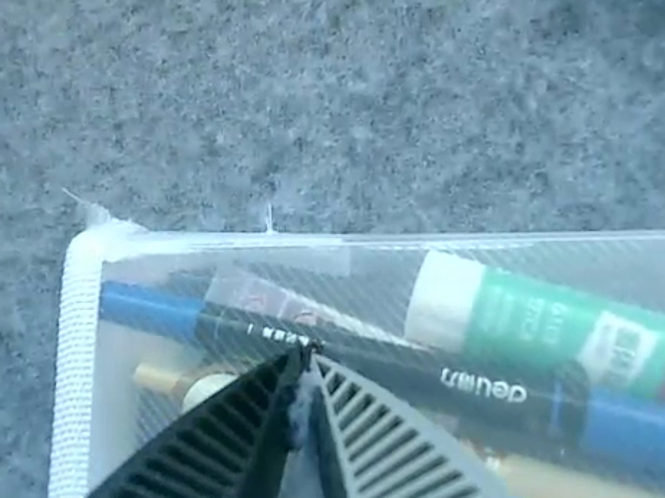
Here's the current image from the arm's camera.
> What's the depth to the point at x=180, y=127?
Around 6.4 inches
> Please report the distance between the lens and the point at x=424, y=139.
Around 5.9 inches
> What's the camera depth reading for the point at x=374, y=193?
Around 5.9 inches
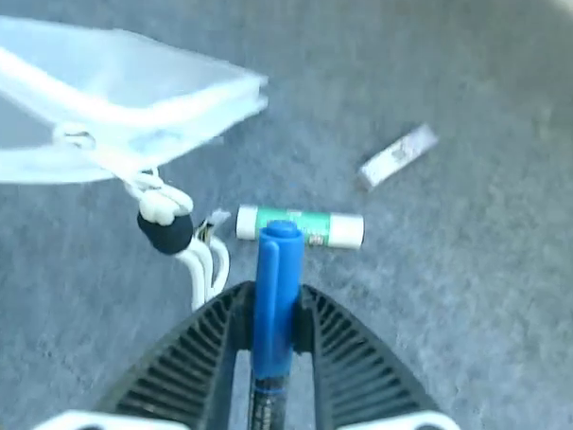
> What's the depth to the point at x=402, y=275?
Around 11.1 inches
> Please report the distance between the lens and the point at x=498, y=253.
Around 11.4 inches
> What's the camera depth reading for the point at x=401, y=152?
Around 11.8 inches
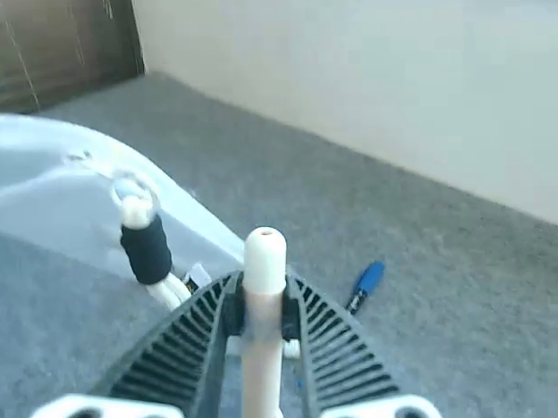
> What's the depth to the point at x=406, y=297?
Around 14.0 inches
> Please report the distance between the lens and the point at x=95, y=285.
Around 14.2 inches
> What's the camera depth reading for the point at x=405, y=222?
Around 17.1 inches
